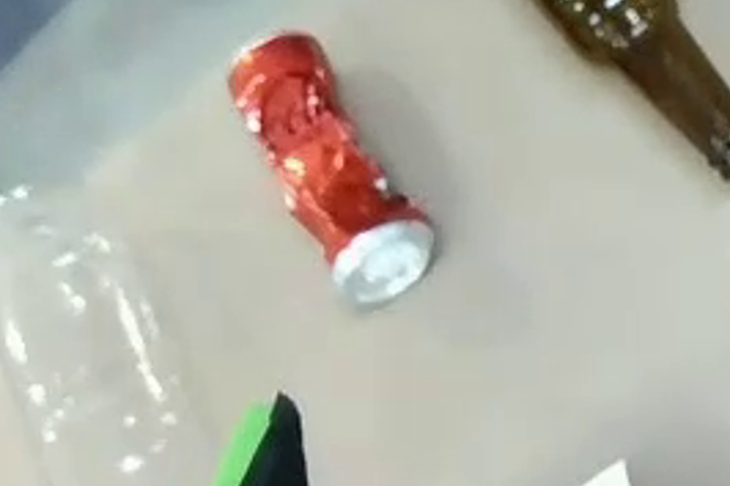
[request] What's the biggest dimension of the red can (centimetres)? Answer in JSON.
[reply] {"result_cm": 13.9}
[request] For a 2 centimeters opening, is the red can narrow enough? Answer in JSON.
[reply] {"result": false}
